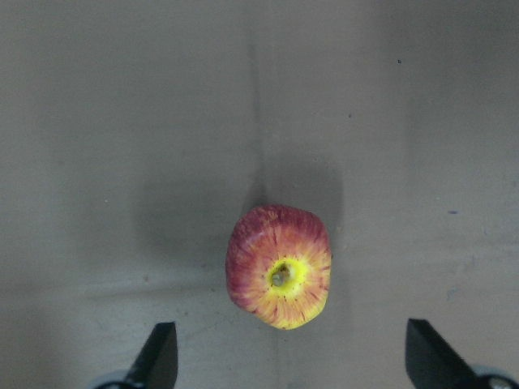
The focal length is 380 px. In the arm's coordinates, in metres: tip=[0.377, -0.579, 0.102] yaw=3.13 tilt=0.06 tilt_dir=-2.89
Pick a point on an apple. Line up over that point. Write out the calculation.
Apple: at (278, 261)
Where the gripper would land: (279, 296)
Error right in the image ≈ 0.000 m
Error up in the image ≈ 0.018 m
Image right, in the arm's axes = (cos(yaw), sin(yaw)) = (cos(3.13), sin(3.13)) = (-1.000, 0.012)
Image up, in the arm's axes = (-sin(yaw), cos(yaw)) = (-0.012, -1.000)
Move = error right × image right + error up × image up = 0.000 × (-1.000, 0.012) + 0.018 × (-0.012, -1.000) = (0.000, -0.018) m
Goal = tip + move = (0.377, -0.579) + (0.000, -0.018) = (0.377, -0.597) m
Distance to move = √(0.000² + (-0.018)²) = 0.018 m
Already lined up (within 0.02 m)? 0.018 < 0.02, so yes
